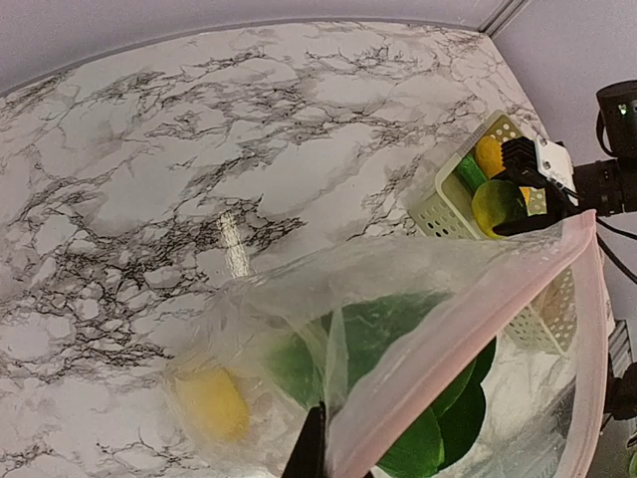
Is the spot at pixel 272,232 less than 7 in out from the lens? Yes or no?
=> no
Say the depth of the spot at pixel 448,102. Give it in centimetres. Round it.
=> The depth is 49 cm.
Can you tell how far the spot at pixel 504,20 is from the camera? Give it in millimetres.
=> 565 mm, roughly.
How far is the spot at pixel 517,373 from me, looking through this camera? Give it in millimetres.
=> Maybe 412 mm.
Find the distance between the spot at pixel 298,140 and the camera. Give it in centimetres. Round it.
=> About 40 cm.
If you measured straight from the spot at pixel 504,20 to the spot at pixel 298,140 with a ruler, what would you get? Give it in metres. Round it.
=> Just about 0.60 m.
